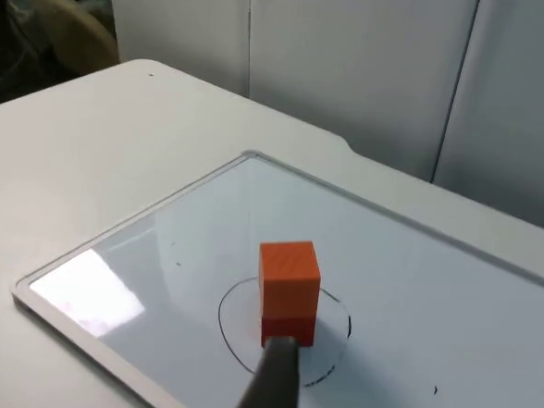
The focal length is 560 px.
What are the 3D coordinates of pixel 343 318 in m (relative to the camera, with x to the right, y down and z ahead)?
(0.073, 0.117, 0.570)

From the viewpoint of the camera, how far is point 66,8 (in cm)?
177.0

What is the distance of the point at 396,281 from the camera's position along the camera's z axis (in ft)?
2.043

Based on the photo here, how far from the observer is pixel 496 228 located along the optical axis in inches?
28.58

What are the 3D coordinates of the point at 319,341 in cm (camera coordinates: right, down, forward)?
(4.6, 13.4, 54.4)

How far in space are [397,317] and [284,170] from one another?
30.5 cm

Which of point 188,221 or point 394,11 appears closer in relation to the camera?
point 188,221

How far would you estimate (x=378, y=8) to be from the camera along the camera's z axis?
82.2 cm

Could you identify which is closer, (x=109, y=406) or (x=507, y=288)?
(x=109, y=406)

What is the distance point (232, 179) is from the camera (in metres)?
0.781

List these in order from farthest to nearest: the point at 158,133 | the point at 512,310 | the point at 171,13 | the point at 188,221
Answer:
the point at 171,13 → the point at 158,133 → the point at 188,221 → the point at 512,310

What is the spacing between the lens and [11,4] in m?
1.922

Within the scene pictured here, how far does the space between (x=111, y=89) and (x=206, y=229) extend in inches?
17.92

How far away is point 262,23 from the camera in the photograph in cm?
97.8

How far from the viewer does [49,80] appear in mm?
2005

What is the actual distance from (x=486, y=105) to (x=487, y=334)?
347 millimetres

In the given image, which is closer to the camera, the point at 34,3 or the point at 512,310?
the point at 512,310

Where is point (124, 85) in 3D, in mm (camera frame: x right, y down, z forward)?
(-266, -213, 1030)

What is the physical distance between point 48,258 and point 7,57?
5.451 ft

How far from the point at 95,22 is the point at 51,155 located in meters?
1.077

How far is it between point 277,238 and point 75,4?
1.417 meters

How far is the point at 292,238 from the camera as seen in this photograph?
678mm

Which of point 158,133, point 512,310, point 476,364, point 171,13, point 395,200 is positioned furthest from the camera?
point 171,13
